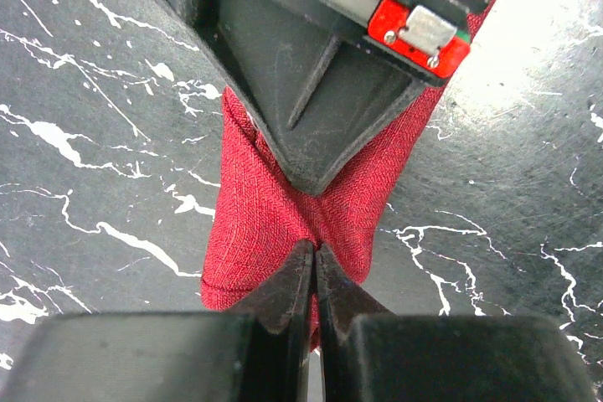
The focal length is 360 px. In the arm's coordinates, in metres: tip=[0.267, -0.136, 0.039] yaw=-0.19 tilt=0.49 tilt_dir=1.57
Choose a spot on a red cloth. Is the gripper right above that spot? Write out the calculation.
Red cloth: pixel (267, 215)
Where the gripper would land: (320, 219)
Gap right in the image ≈ -0.018 m
Gap up in the image ≈ 0.015 m
Image right, in the arm's axes = (cos(yaw), sin(yaw)) = (cos(-0.19), sin(-0.19)) = (0.982, -0.189)
Image up, in the arm's axes = (-sin(yaw), cos(yaw)) = (0.189, 0.982)
Move = gap right × image right + gap up × image up = -0.018 × (0.982, -0.189) + 0.015 × (0.189, 0.982) = (-0.015, 0.018) m
Goal = tip + move = (0.267, -0.136) + (-0.015, 0.018) = (0.252, -0.118) m
Length of the move = √((-0.015)² + 0.018²) = 0.023 m
Lined up (within 0.02 m)? 0.023 ≥ 0.02, so no
